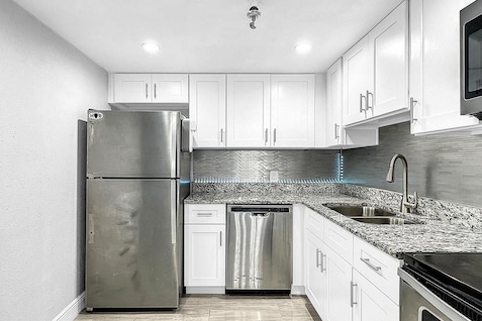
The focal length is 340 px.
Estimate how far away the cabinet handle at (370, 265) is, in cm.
160.8
